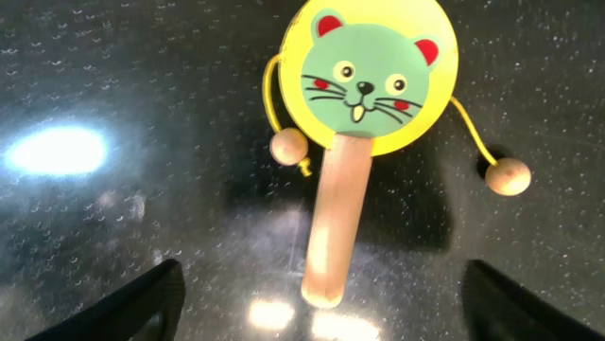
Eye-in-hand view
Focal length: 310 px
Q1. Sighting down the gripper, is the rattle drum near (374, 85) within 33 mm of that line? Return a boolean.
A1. false

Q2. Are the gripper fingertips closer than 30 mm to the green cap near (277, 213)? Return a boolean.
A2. I don't see any green cap in this image.

